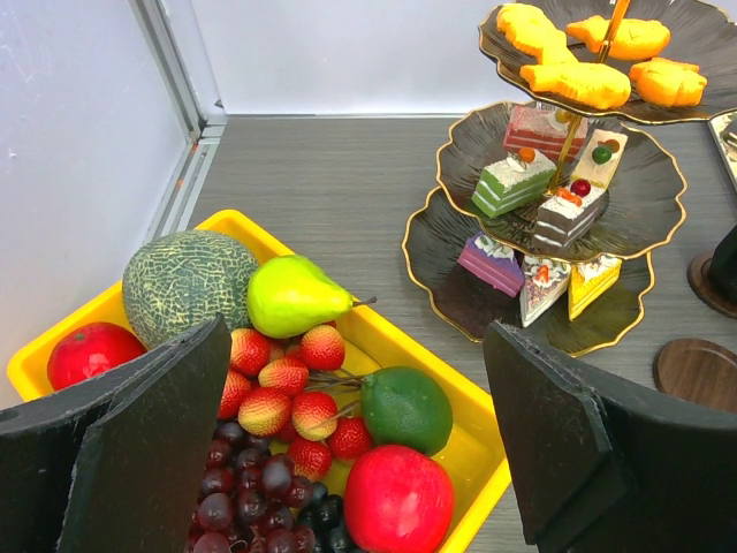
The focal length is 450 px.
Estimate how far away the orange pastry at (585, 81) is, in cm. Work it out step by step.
Actual span ≈ 6.4 cm
Edge pixels: (523, 65), (630, 94)
Span in pixels = √((630 - 523)² + (94 - 65)²) = 111 px
Distance from the camera = focal length · actual span / span in pixels = 450 · 6.4 / 111 = 25.9 cm
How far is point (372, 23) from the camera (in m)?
0.593
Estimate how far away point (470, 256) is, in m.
0.472
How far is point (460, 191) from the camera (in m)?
0.372
